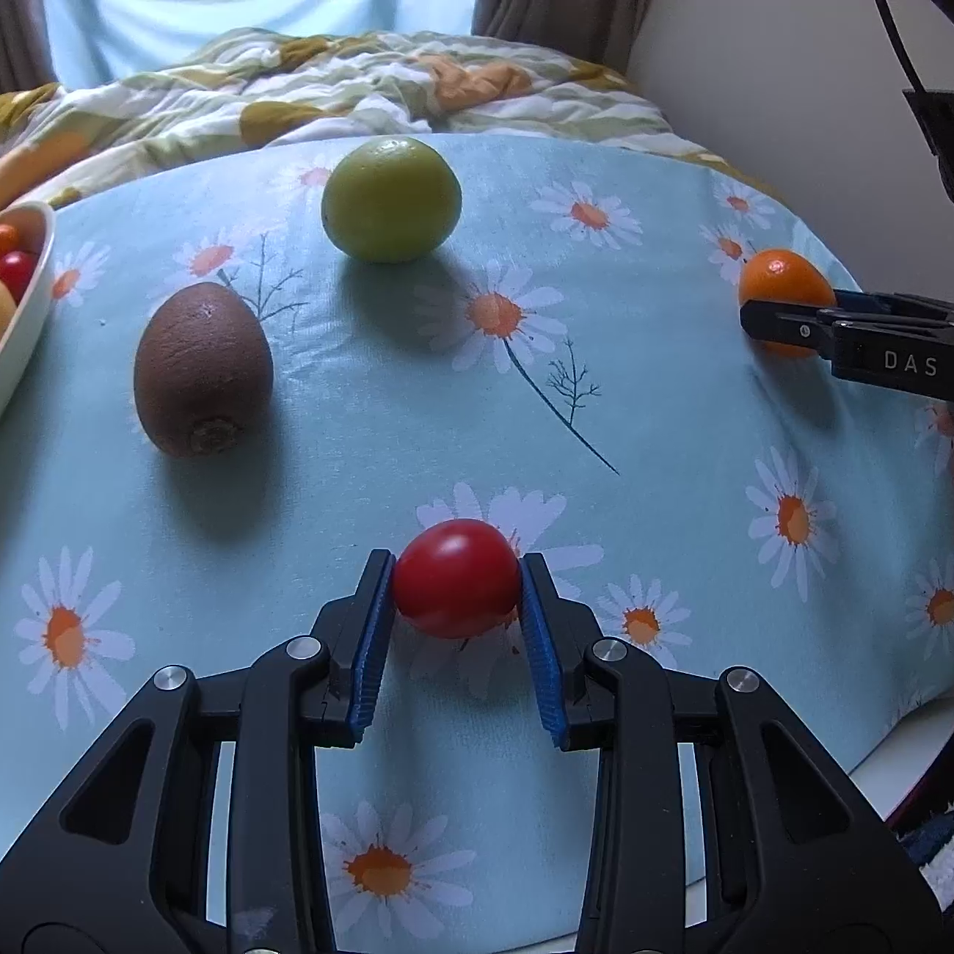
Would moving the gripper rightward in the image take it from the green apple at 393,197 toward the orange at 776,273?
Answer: yes
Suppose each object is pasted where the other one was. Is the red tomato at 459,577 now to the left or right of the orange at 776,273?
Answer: right
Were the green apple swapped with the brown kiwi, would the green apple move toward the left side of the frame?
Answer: yes
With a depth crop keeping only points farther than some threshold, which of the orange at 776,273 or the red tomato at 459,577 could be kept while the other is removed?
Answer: the orange
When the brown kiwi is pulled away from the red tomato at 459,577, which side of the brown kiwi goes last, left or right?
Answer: right
